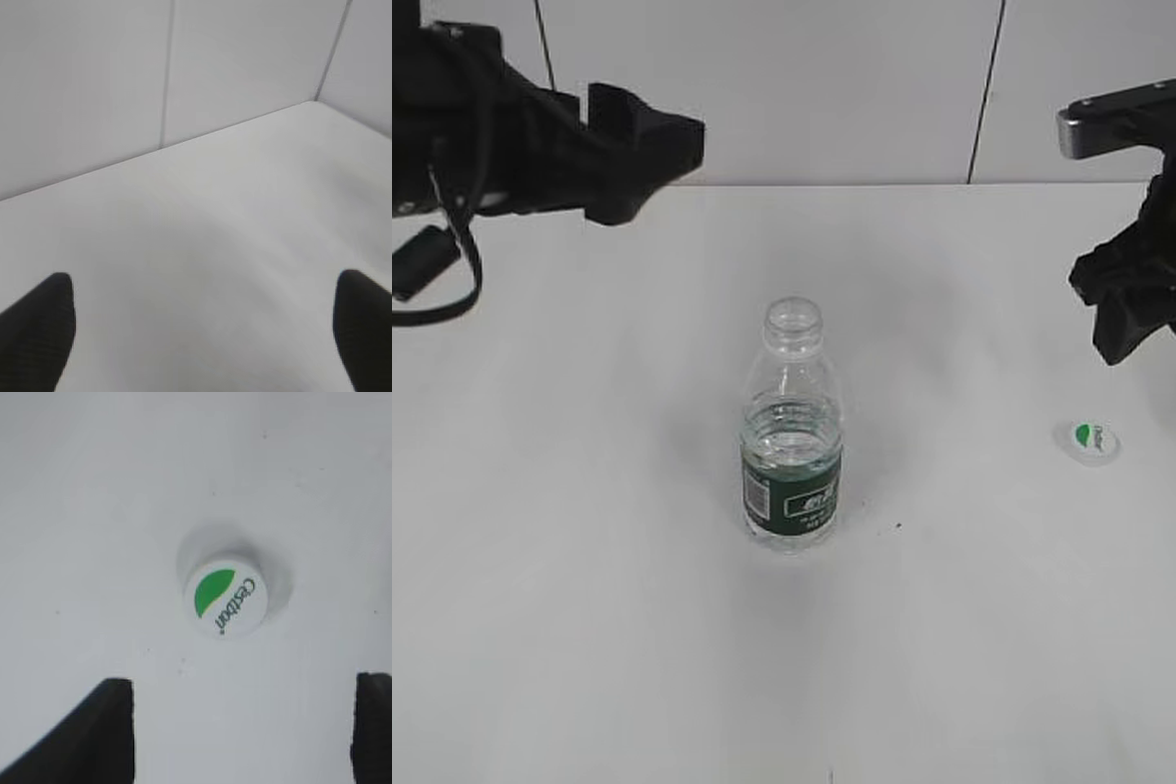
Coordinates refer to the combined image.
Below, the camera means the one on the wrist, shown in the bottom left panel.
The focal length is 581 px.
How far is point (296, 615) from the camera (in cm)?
21.4
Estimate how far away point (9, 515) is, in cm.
20.2
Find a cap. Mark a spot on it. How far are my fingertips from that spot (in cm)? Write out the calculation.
Where the fingertips would meet: pixel (247, 720), depth ≈ 12.1 cm
Cap: pixel (224, 600), depth ≈ 20.1 cm
Ahead = object depth − fingertip depth = 20.1 − 12.1 = 8.0 cm
Right of the fingertips ≈ -0.9 cm
Down from the fingertips ≈ -2.5 cm
Straight-line distance = √(ahead² + right² + down²) = √(8.0² + (-0.9)² + (-2.5)²) = 8.4 cm
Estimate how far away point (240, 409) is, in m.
0.20
